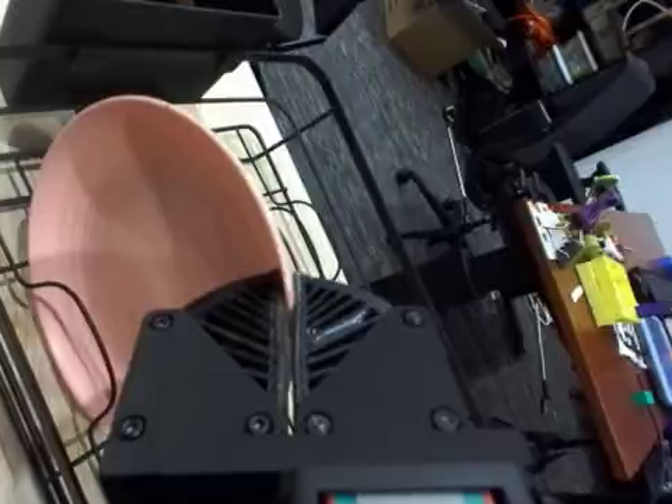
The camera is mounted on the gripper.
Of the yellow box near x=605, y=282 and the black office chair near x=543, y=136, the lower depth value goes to the yellow box.
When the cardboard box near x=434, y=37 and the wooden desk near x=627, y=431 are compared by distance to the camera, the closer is the wooden desk.
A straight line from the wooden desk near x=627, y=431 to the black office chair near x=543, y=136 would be 92.7 cm long.
